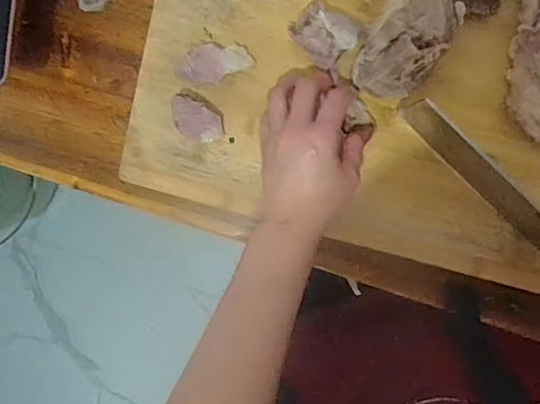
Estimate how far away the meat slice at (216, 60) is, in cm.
45.4
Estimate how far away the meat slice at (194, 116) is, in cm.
45.8
